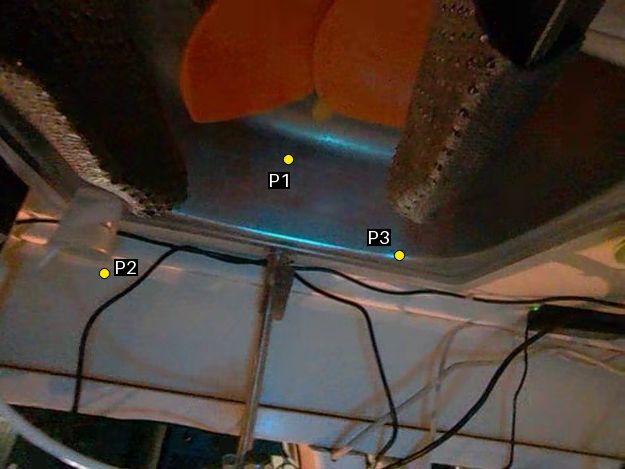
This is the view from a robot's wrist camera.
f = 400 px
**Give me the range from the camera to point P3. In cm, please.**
The camera is 50.8 cm from point P3.

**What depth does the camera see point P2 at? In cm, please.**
Maybe 52.9 cm.

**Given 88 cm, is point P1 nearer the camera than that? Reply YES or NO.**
YES

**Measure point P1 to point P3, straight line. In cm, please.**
Straight line: 19.3 cm.

